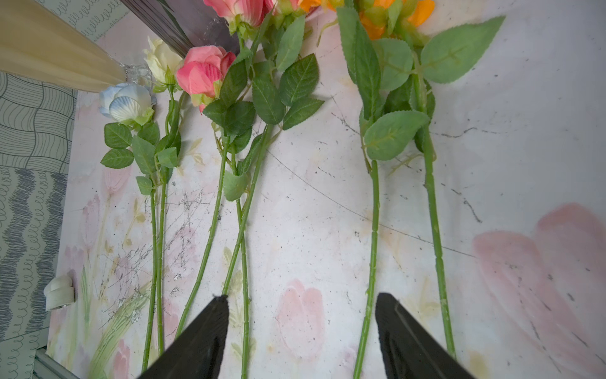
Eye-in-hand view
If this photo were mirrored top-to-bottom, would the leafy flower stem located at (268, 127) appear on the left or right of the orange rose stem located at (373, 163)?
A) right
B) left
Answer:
B) left
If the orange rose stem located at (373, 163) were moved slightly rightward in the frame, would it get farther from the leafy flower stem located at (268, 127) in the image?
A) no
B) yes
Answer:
B) yes
